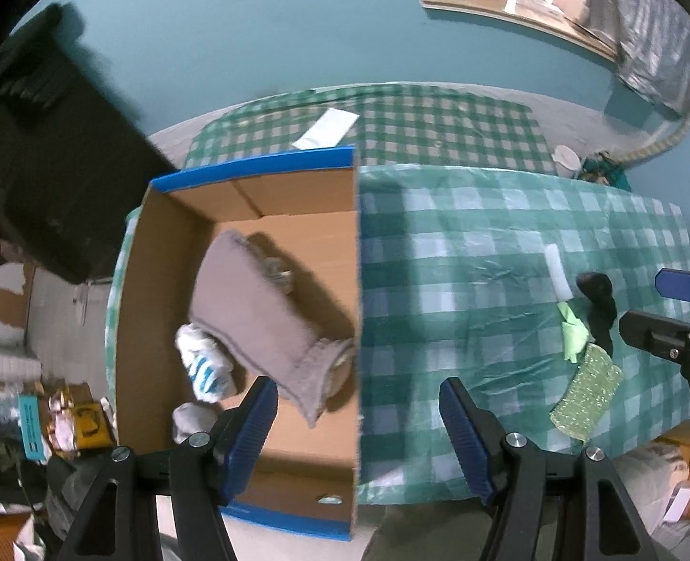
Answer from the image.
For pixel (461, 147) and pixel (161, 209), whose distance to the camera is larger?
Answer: pixel (461, 147)
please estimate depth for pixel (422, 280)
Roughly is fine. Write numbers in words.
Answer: thirty centimetres
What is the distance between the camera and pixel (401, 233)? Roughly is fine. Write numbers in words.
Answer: thirty-two centimetres
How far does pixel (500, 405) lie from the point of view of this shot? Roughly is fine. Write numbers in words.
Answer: twenty-five centimetres
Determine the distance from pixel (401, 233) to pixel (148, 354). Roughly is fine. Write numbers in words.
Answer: thirty-one centimetres
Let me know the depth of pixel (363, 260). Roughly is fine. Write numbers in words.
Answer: thirty-two centimetres
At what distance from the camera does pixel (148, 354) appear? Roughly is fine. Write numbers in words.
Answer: twenty-five centimetres
